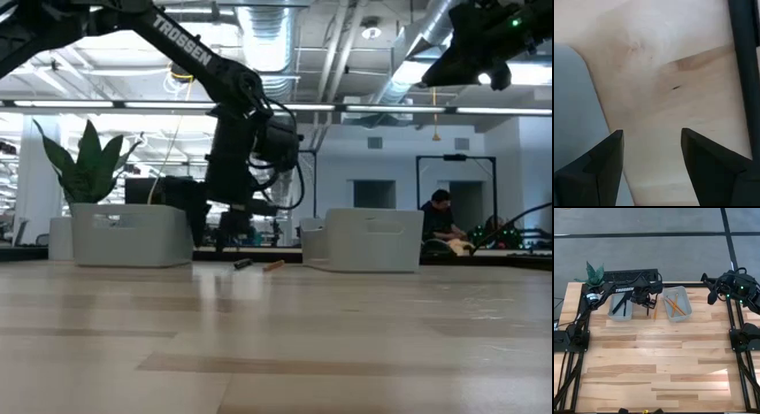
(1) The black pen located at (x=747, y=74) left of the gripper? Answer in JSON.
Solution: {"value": false}
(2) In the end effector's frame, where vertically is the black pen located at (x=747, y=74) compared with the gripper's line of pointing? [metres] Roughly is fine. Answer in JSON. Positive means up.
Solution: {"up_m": 0.04}
